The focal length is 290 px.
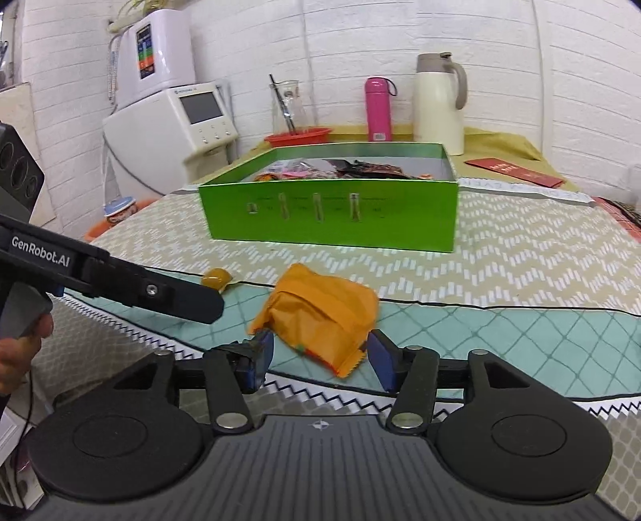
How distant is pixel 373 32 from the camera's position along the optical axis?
0.631 metres

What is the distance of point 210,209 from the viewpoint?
12.95 inches

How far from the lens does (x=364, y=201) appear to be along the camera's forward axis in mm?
265

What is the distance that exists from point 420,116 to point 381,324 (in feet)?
2.046

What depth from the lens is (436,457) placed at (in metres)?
0.042

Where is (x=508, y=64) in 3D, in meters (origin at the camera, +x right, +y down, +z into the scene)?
(0.494, -0.521, 0.548)

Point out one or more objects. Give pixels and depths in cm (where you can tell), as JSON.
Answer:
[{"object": "green box", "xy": [329, 217], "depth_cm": 28.5}, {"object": "pink bottle", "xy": [377, 108], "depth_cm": 68.4}, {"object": "cream thermos jug", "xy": [439, 104], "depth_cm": 59.0}, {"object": "red envelope", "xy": [513, 172], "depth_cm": 48.8}, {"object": "red basket", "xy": [299, 138]}, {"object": "orange snack packet", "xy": [321, 317], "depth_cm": 18.0}]

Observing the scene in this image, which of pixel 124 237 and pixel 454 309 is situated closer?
pixel 454 309

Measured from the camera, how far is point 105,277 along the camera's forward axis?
0.300 ft

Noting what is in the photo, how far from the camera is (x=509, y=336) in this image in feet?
0.543

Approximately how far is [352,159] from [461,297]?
0.311m

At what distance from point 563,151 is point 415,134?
1.500 feet

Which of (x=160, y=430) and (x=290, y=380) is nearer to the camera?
(x=160, y=430)

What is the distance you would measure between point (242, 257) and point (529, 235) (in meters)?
0.314

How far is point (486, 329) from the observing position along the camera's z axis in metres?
0.176

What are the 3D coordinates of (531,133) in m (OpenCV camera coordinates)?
(0.578, -0.352, 0.620)

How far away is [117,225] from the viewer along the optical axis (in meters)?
0.482

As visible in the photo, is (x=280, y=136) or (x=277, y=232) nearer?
(x=277, y=232)
